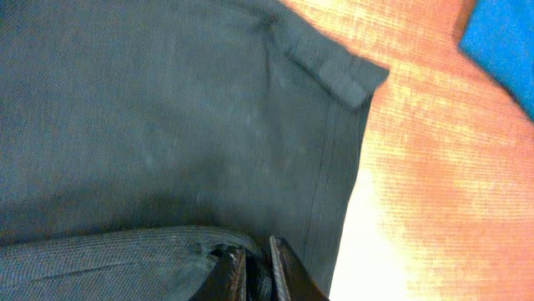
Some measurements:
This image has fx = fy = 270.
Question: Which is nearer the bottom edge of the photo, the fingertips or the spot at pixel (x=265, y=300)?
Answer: the spot at pixel (x=265, y=300)

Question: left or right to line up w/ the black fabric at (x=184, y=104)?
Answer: left

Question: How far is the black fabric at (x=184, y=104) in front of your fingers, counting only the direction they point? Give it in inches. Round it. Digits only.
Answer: 2

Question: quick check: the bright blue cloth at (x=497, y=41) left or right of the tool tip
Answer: right

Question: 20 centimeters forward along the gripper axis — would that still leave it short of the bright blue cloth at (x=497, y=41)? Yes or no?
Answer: no

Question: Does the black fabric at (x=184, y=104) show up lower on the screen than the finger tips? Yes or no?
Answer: no

